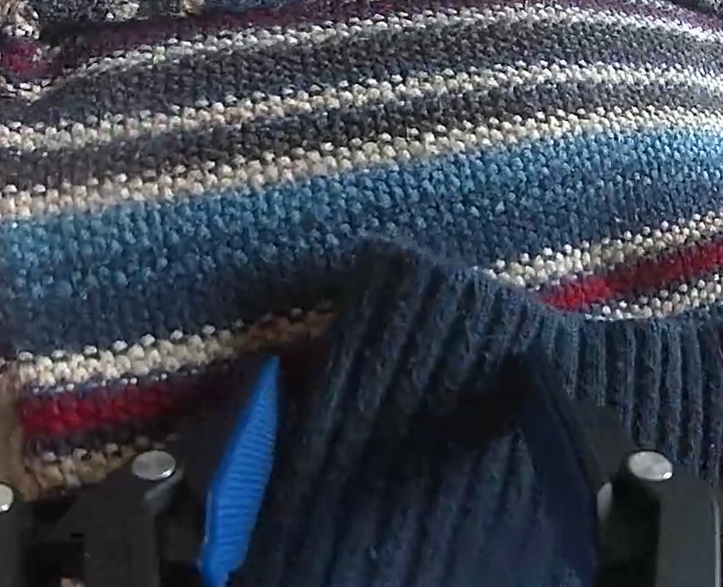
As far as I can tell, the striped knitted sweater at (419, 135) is 0.14 m from the camera.
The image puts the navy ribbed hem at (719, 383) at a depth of 0.13 m.
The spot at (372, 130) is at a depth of 0.13 m.
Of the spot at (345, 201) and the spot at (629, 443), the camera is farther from the spot at (345, 201).
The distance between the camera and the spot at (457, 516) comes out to 0.11 m.
